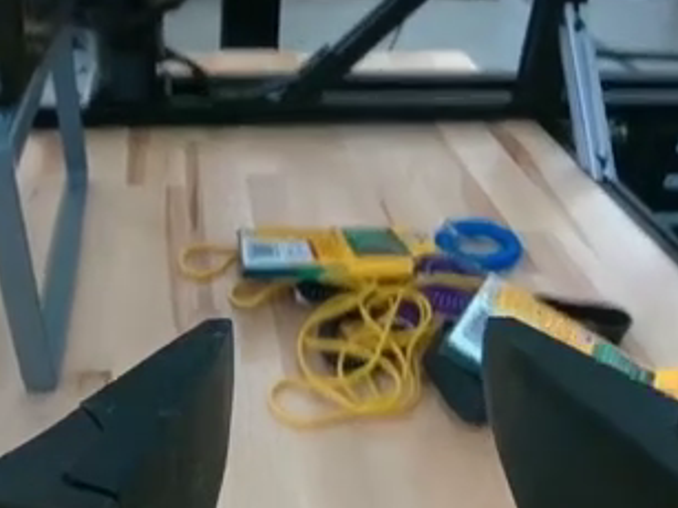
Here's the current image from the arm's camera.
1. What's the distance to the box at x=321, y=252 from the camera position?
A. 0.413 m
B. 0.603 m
A. 0.413 m
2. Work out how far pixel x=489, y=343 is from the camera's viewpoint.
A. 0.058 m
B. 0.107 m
B. 0.107 m
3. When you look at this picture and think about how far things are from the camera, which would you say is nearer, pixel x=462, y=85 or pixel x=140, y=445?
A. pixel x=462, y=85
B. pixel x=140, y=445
B. pixel x=140, y=445
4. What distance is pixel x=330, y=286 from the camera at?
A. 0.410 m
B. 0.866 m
A. 0.410 m
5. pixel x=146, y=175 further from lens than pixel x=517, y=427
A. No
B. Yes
B. Yes
